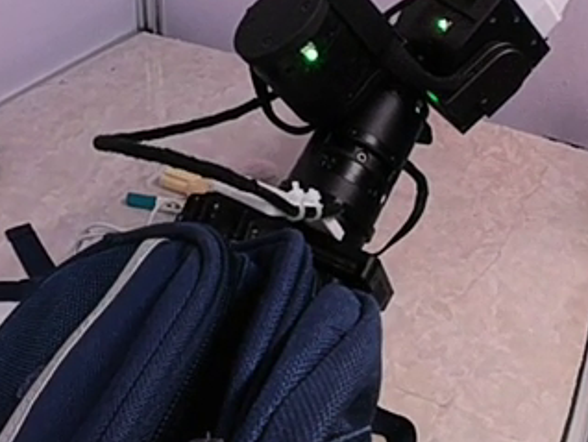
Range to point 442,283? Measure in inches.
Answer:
21.5
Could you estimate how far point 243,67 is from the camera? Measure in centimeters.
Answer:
86.4
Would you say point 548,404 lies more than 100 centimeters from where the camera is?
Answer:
No.
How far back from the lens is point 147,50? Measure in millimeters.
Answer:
907
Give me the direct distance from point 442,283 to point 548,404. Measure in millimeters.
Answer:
143
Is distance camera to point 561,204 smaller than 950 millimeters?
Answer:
Yes.
